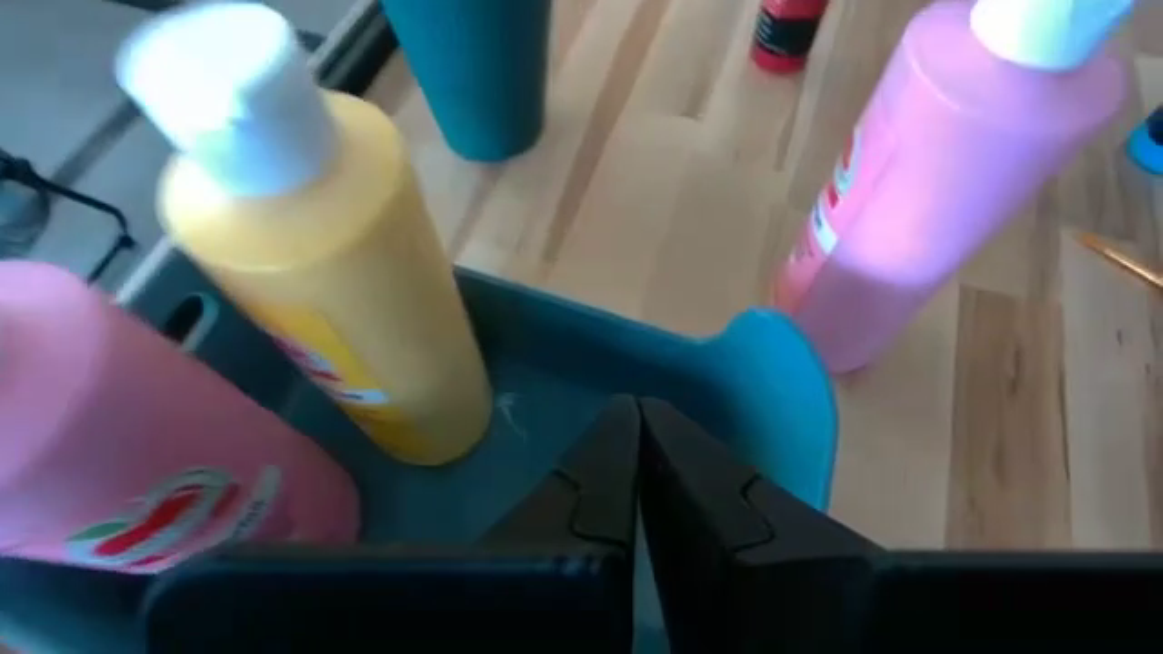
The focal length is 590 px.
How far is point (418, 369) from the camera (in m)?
0.160
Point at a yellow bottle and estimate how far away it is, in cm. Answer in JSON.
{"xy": [293, 209], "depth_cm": 10.8}
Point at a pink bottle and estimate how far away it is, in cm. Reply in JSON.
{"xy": [1003, 84], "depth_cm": 12.7}
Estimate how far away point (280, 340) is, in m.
0.138
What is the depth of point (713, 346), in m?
0.189
